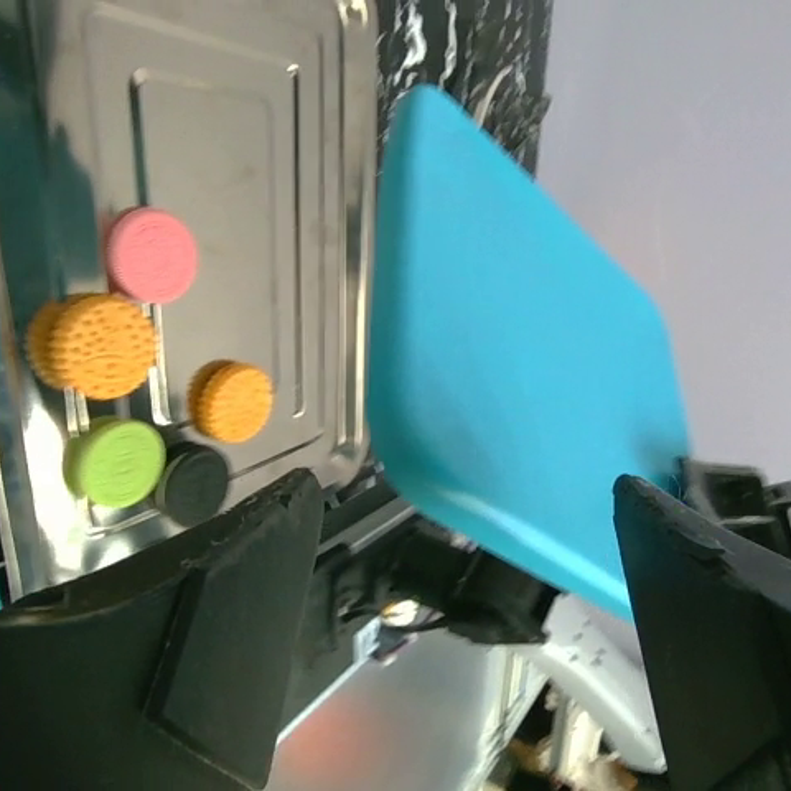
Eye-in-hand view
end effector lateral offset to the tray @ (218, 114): left 13.5 centimetres
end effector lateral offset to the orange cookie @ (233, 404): left 13.9 centimetres
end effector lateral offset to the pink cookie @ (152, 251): left 15.6 centimetres
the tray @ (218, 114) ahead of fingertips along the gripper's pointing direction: 24.6 centimetres
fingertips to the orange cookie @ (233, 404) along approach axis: 15.3 centimetres
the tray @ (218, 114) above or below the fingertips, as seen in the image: above
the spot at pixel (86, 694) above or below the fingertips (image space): below
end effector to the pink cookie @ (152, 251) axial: 17.0 centimetres
